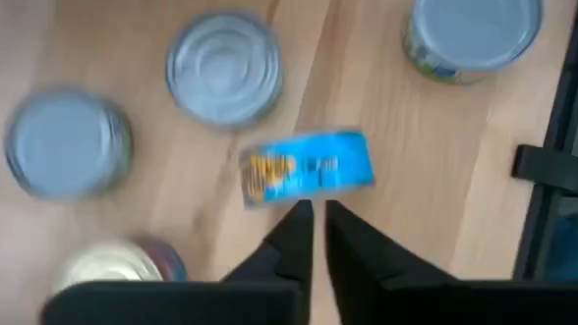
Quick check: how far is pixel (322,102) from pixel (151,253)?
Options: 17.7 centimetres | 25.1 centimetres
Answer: 17.7 centimetres
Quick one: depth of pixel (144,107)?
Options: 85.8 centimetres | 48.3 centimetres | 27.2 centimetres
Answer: 27.2 centimetres
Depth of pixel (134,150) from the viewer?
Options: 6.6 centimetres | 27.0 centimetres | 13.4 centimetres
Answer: 27.0 centimetres
